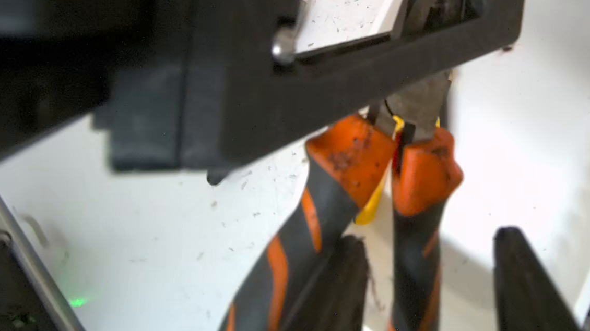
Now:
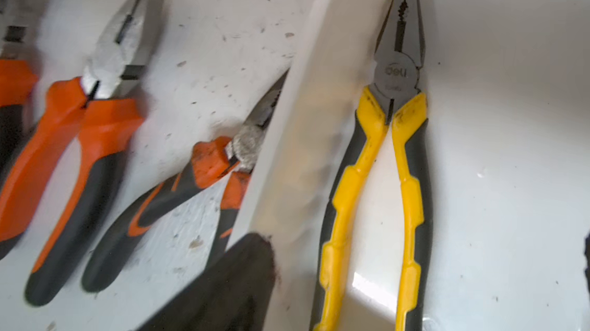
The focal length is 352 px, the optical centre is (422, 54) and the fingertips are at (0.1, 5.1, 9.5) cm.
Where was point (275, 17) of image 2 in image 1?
[370, 18]
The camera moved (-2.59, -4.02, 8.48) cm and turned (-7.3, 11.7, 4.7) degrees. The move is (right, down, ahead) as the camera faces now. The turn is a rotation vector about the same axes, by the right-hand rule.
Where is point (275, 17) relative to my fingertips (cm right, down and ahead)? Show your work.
Same point in image 1: (370, 18)
Lens distortion: small
Without the rotation = (370, 18) rotated by (7.3, -11.7, -4.7) degrees = (286, -24)
Parallax in y = -24 - 17 = -41 px
Pixels from centre = -24 - 54 = -78 px
Depth = (focal length · move down - pixels from centre · move ahead) / parallax = (352 · (-4.02) - (-78) · 8.48) / (-41) = (-1415.04 - (-661.44)) / (-41) = -753.6 / (-41) = 18.4 cm
Right of the camera = (x - centre x) · depth / focal length = (275 - 422) · 18.4 / 352 = -7.7 cm
Down from the camera = (y - centre y) · depth / focal length = (17 - 54) · 18.4 / 352 = -1.9 cm
Offset = (right, down, depth) - fingertips = (-7.7, -1.9, 18.4) - (0.1, 5.1, 9.5) = (-7.8, -7.0, 8.9) cm
Between the fingers? no
